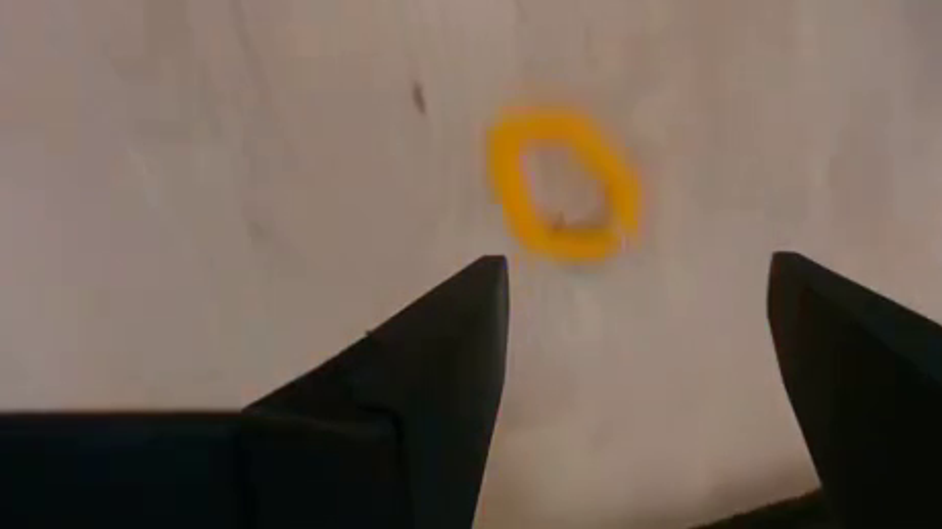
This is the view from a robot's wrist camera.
lateral correction for the orange keychain at (562, 184):
left: 0.5 inches
fingertip plane to the orange keychain at (562, 184):
4.3 inches
